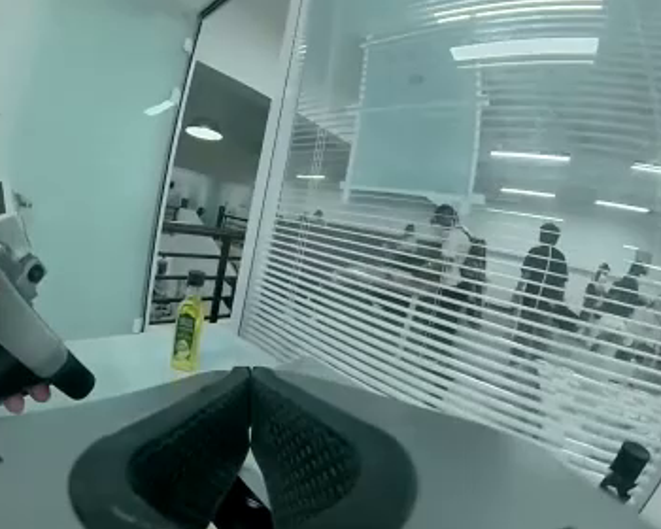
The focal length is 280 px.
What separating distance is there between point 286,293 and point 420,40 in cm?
74.7

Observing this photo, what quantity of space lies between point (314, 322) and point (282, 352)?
0.515ft

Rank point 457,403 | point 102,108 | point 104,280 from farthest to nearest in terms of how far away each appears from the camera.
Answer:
1. point 104,280
2. point 102,108
3. point 457,403

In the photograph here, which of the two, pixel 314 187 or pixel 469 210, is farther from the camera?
pixel 314 187

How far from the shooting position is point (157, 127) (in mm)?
1258

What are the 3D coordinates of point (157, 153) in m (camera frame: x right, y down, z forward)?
(-0.946, -0.618, 1.311)

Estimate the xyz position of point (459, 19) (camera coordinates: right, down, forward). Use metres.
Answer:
(0.326, -0.521, 0.508)

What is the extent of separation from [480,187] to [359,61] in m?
0.447

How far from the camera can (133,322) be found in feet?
5.011

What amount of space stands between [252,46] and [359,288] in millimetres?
1888

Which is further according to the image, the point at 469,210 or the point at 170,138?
the point at 170,138

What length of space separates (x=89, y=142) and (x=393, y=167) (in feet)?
4.673

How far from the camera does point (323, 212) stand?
75.4cm

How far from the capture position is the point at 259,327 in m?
0.887

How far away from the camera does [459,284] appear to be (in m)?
0.577

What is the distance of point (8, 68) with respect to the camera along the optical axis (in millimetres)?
560

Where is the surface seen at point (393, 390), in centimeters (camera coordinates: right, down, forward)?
(14.5, 27.3, 62.6)

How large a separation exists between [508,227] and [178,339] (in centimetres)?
66.0

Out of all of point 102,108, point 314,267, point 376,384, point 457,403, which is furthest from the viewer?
point 102,108

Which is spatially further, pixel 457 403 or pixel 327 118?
pixel 327 118

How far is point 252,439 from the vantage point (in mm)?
102

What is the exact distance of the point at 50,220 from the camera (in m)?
0.957

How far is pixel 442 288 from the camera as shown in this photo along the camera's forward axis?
59.6cm
